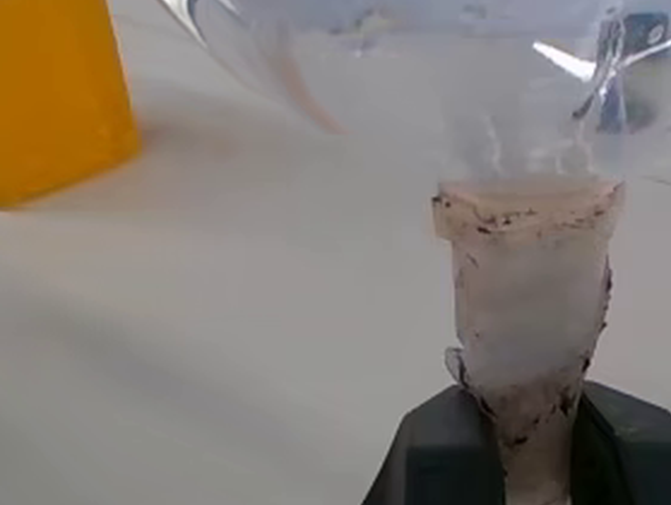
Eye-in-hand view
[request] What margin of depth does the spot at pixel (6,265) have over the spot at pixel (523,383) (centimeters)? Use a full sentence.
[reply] The additional distance from the camera to the spot at pixel (6,265), beyond the spot at pixel (523,383), is 19.1 centimeters.
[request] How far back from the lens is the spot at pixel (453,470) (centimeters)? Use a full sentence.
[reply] As far as I can tell, the spot at pixel (453,470) is 7.5 centimeters from the camera.
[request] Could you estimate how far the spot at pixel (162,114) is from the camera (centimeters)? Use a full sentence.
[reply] The distance from the camera to the spot at pixel (162,114) is 35.6 centimeters.
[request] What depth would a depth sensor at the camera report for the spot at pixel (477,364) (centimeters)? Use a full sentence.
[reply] The depth of the spot at pixel (477,364) is 8.4 centimeters.
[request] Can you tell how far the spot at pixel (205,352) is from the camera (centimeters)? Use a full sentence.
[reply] In this image, the depth of the spot at pixel (205,352) is roughly 21.8 centimeters.
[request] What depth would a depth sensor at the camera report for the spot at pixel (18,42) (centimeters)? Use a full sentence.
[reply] From the viewpoint of this photo, the spot at pixel (18,42) is 28.4 centimeters away.
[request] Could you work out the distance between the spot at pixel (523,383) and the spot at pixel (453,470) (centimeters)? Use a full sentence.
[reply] The spot at pixel (453,470) lies at a distance from the spot at pixel (523,383) of about 1.3 centimeters.
